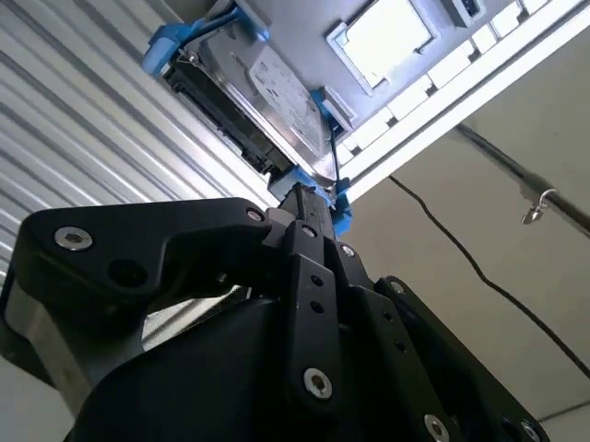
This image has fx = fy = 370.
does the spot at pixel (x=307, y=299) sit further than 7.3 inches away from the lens No.
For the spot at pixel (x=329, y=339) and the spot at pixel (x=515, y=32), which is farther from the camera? spot at pixel (x=515, y=32)
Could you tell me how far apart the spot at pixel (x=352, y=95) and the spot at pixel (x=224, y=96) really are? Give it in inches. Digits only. 6
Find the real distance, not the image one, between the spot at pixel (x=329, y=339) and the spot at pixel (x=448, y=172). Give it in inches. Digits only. 49
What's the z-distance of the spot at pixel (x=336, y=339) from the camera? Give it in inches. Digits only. 3
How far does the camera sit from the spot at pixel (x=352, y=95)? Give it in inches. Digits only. 12
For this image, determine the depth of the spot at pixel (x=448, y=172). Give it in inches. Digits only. 47
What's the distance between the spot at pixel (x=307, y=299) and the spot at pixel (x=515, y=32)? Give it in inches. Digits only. 12
